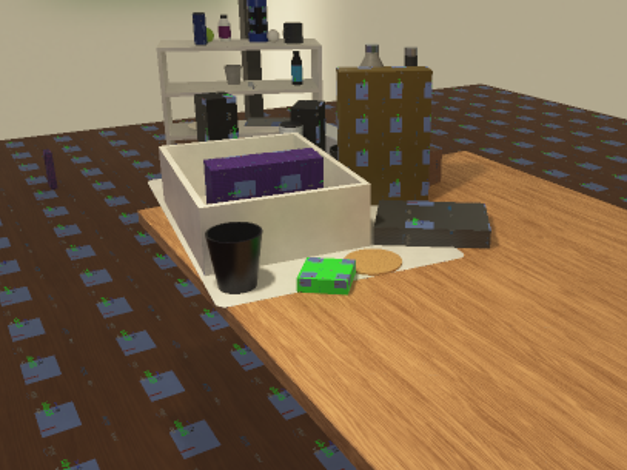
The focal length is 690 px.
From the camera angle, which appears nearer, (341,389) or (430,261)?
(341,389)

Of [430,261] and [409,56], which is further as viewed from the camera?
[409,56]

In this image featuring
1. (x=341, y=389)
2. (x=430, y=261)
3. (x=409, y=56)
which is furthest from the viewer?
(x=409, y=56)

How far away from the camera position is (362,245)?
126.7 cm

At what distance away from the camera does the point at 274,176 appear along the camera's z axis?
1224 millimetres

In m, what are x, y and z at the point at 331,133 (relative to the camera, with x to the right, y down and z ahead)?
(0.076, -0.412, 2.802)

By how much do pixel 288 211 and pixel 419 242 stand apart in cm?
25.1

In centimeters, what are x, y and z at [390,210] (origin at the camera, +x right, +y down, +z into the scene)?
(15.0, -4.8, 134.0)

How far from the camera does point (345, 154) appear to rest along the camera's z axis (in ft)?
4.657

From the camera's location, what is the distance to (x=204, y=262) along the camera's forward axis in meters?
1.172

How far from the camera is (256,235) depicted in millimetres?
1135

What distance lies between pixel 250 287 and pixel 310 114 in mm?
622

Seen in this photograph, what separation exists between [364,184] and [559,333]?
43.6cm

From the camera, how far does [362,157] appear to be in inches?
56.08

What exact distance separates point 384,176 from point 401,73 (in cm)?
21.7

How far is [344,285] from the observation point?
3.588 ft

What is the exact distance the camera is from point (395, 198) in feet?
4.800

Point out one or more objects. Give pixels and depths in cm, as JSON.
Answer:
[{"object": "cup", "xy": [234, 256], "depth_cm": 108.2}, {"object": "box", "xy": [327, 276], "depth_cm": 110.4}, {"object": "book", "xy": [432, 224], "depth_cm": 126.7}]
